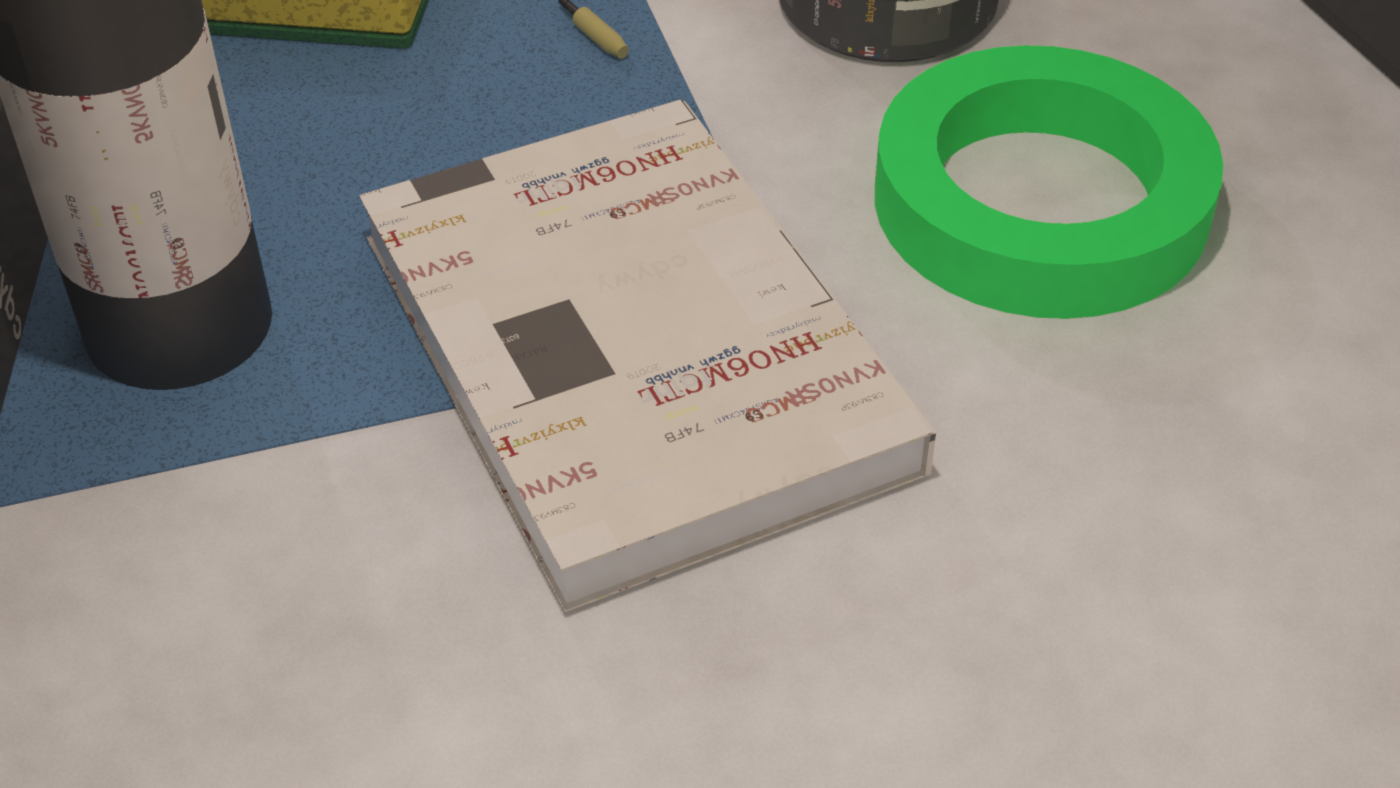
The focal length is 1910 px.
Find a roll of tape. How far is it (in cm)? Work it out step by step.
Pixel: (1038, 252)
Edges: (877, 158), (1215, 206)
Apparent span = √((1215 − 877)² + (206 − 158)²) = 341 px
Real span ≈ 11.1 cm
Depth = focal length × real span / apparent span = 1910 × 11.1 / 341 = 62.2 cm
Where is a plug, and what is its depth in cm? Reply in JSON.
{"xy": [596, 29], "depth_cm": 71.4}
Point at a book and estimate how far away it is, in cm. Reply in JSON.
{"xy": [640, 350], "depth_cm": 58.1}
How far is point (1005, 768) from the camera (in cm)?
50.4
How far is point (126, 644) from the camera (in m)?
0.531
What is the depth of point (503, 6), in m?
0.737
